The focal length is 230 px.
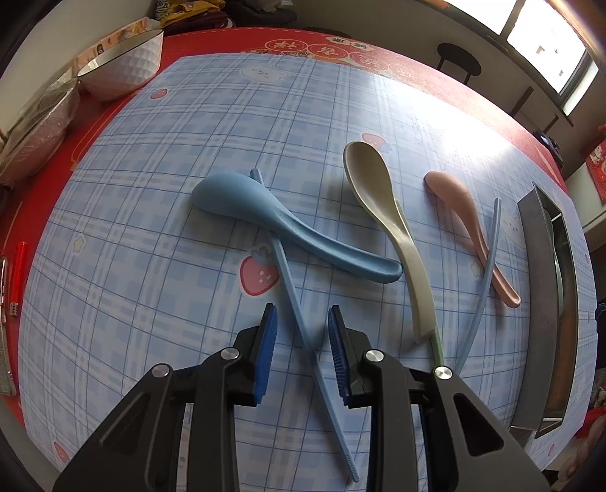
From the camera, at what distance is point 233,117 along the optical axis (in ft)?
0.618

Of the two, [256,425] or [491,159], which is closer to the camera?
[256,425]

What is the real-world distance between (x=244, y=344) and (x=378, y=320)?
8.7 cm

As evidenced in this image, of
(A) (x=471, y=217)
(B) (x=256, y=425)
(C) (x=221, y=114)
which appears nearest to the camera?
(B) (x=256, y=425)

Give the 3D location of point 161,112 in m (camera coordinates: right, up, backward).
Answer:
(-0.154, 0.153, -0.188)

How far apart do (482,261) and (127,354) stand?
0.278m

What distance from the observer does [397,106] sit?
23.0 centimetres

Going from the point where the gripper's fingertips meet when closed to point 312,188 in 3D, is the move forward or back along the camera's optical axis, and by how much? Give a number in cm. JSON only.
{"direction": "forward", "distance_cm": 3.4}

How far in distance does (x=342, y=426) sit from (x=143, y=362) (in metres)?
0.126

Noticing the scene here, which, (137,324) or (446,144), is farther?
(446,144)

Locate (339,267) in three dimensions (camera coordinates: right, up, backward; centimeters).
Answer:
(2.4, -1.0, -14.4)

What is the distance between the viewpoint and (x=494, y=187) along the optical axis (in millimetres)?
202

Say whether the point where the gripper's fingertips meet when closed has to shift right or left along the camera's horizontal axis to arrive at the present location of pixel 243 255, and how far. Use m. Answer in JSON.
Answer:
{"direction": "left", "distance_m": 0.035}

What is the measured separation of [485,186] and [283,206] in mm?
236

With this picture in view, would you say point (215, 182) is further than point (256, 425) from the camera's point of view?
Yes

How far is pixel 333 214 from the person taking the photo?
158 millimetres

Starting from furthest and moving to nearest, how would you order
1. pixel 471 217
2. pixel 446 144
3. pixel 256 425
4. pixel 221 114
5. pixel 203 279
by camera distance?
pixel 446 144
pixel 221 114
pixel 471 217
pixel 203 279
pixel 256 425

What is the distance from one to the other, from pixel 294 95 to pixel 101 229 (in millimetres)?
227

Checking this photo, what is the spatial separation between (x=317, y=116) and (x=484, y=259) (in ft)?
0.664

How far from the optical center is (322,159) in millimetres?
177

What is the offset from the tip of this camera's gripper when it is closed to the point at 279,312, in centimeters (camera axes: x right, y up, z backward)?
(-1.2, 0.0, 0.0)

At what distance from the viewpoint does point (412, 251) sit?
132 mm

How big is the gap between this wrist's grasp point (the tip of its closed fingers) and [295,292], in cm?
1.2

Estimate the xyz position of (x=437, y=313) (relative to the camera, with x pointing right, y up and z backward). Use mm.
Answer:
(95, -43, -139)

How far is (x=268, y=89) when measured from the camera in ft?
0.699

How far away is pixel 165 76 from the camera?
0.224m

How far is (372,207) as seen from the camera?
0.149 meters
